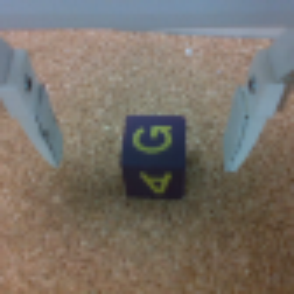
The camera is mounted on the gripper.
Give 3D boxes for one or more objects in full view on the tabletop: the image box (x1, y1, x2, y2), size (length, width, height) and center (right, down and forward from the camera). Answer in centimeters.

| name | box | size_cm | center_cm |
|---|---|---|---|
| dark purple letter cube | [119, 116, 186, 200] | [3.4, 3.3, 3.6] | [0.5, 0.7, 21.1] |

